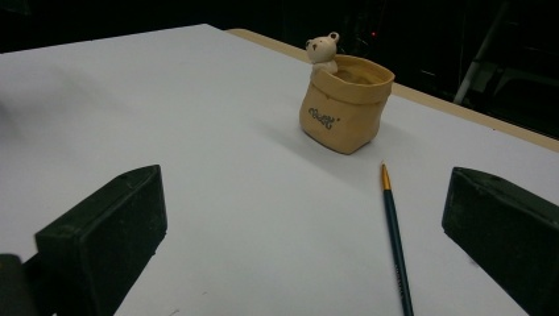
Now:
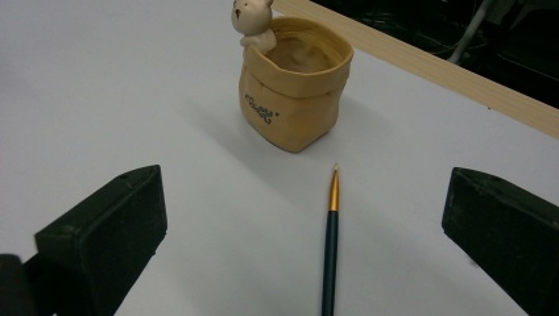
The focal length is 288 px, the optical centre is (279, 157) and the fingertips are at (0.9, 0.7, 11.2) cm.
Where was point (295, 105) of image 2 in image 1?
[354, 111]
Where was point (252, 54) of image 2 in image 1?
[322, 75]
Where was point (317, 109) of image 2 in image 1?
[368, 116]
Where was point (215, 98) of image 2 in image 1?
[279, 118]
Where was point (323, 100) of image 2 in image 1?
[373, 109]
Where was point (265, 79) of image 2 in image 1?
[332, 91]
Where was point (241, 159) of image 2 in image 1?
[306, 158]
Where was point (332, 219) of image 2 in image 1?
[388, 196]
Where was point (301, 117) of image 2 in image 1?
[356, 122]
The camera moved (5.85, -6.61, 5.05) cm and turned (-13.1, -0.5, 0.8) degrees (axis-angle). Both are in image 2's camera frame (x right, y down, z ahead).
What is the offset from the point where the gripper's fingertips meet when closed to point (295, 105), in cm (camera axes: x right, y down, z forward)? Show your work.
Same point in image 1: (354, 111)
Lens distortion: small
Without the rotation = (354, 111) rotated by (13.1, 0.5, -0.8) degrees = (361, 38)
Parallax in y = 38 − 105 = -67 px
Pixels from centre = 38 − 157 = -119 px
Depth = (focal length × move down − pixels from centre × move ahead) ÷ parallax = (288 × (-6.61) − (-119) × 5.05) ÷ (-67) = (-1903.68 − (-600.95)) ÷ (-67) = -1302.73 ÷ (-67) = 19.4 cm
Right of the camera = (x − centre x) × depth ÷ focal length = (295 − 279) × 19.4 ÷ 288 = 1.1 cm
Down from the camera = (y − centre y) × depth ÷ focal length = (105 − 157) × 19.4 ÷ 288 = -3.5 cm
Offset = (right, down, depth) − fingertips = (1.1, -3.5, 19.4) − (0.9, 0.7, 11.2) = (0.2, -4.2, 8.2) cm
Between the fingers? no
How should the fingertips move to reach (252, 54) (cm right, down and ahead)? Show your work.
Same point in image 1: (322, 75)
Lens distortion: small
Without the rotation = (322, 75) rotated by (13.1, 0.5, -0.8) degrees = (327, -3)
Parallax in x = 327 − 252 = 75 px
Pixels from centre = 327 − 279 = 48 px
Depth = (focal length × move right − pixels from centre × move ahead) ÷ parallax = (288 × 5.85 − 48 × 5.05) ÷ 75 = (1684.8 − 242.4) ÷ 75 = 1442.4 ÷ 75 = 19.2 cm
Right of the camera = (x − centre x) × depth ÷ focal length = (252 − 279) × 19.2 ÷ 288 = -1.8 cm
Down from the camera = (y − centre y) × depth ÷ focal length = (54 − 157) × 19.2 ÷ 288 = -6.9 cm
Offset = (right, down, depth) − fingertips = (-1.8, -6.9, 19.2) − (0.9, 0.7, 11.2) = (-2.7, -7.6, 8.0) cm
Between the fingers? no
